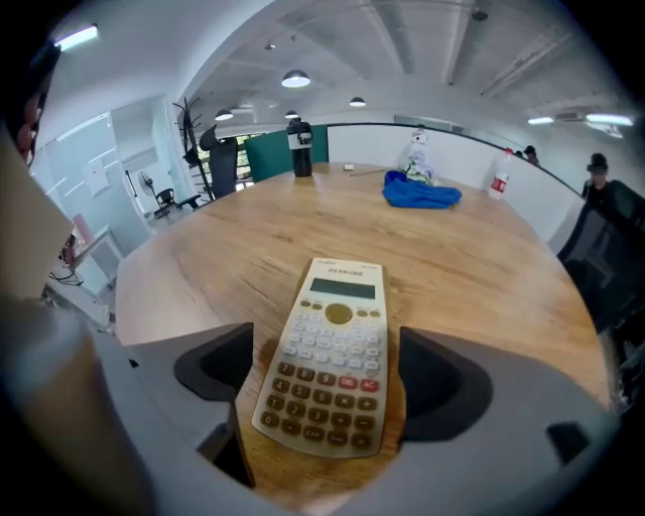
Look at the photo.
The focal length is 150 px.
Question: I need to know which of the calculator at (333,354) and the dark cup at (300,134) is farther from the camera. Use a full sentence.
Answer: Between the calculator at (333,354) and the dark cup at (300,134), the one lying at greater depth is the dark cup.

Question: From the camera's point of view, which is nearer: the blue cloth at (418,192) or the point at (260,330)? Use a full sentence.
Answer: In this photo, of the blue cloth at (418,192) and the point at (260,330), the one closer to the camera is the point at (260,330).

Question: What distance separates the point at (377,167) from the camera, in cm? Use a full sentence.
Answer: The z-distance from the camera to the point at (377,167) is 64.7 centimeters.

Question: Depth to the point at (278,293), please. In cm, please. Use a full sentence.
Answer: From the viewpoint of this photo, the point at (278,293) is 14.7 centimeters away.

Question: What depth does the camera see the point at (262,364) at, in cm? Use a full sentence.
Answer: The point at (262,364) appears at a camera distance of 9.6 centimeters.

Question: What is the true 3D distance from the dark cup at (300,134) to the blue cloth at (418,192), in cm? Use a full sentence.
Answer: The 3D distance between the dark cup at (300,134) and the blue cloth at (418,192) comes to 40.8 centimeters.

